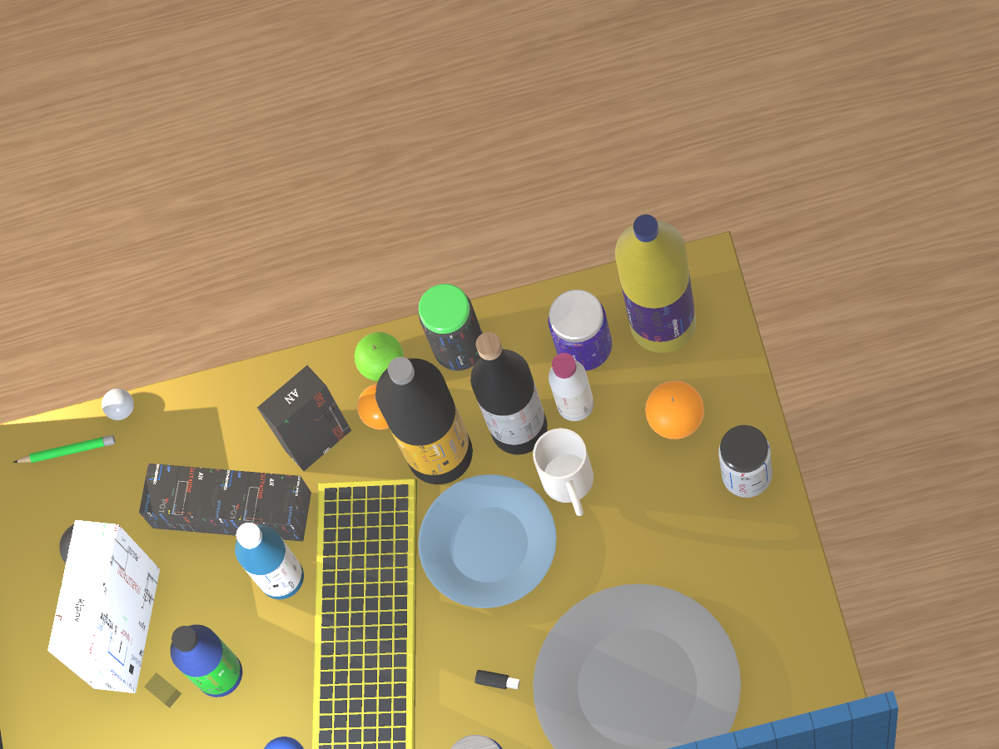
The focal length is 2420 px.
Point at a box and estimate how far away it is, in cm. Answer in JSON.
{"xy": [305, 418], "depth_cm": 308.8}
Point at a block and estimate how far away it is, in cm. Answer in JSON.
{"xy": [162, 690], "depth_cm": 309.7}
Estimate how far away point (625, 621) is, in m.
3.069
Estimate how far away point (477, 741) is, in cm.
289.2
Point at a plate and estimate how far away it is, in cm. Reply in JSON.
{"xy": [636, 672], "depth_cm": 304.7}
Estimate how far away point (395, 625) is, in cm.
310.0
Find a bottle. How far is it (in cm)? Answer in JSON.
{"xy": [570, 388], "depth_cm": 308.1}
